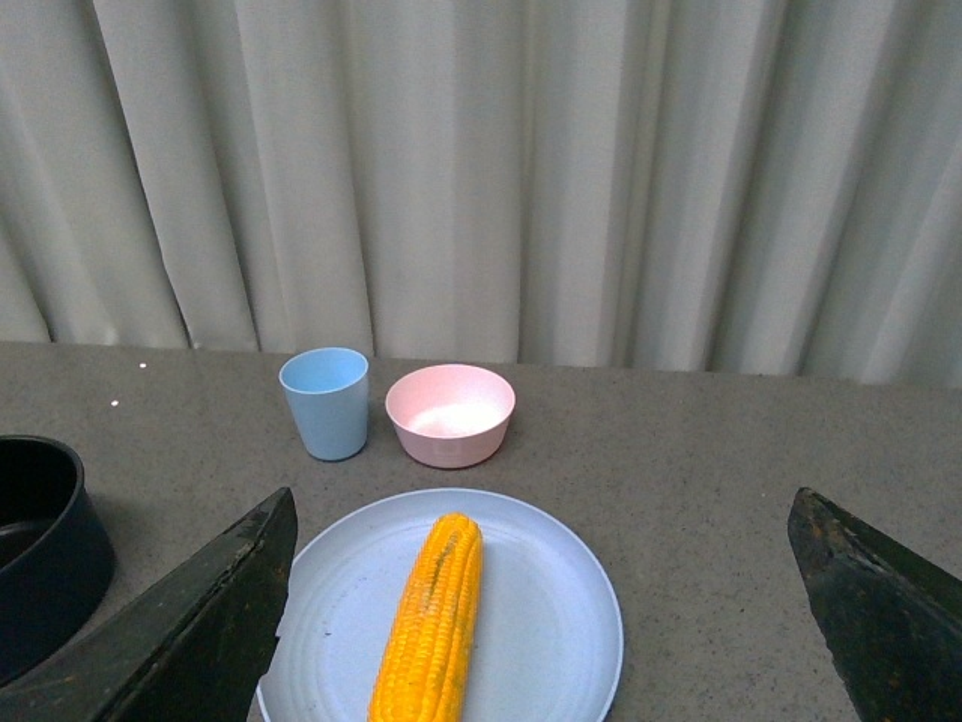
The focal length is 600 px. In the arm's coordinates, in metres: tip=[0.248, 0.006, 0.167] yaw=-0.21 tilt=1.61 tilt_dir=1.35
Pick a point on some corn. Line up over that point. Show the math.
Corn: pixel (423, 677)
Spot straight below the gripper: below the picture
Gap right in the picture ≈ -0.045 m
Gap up in the picture ≈ 0.124 m
Picture right, in the arm's axes = (cos(yaw), sin(yaw)) = (cos(-0.21), sin(-0.21)) = (0.978, -0.208)
Picture up, in the arm's axes = (-sin(yaw), cos(yaw)) = (0.208, 0.978)
Move = gap right · picture right + gap up · picture up = -0.045 · (0.978, -0.208) + 0.124 · (0.208, 0.978) = (-0.018, 0.131) m
Target = tip + move = (0.248, 0.006) + (-0.018, 0.131) = (0.230, 0.137) m
Distance to move = √((-0.018)² + 0.131²) = 0.132 m
Lined up before moving (within 0.02 m)? 0.132 ≥ 0.02, so no
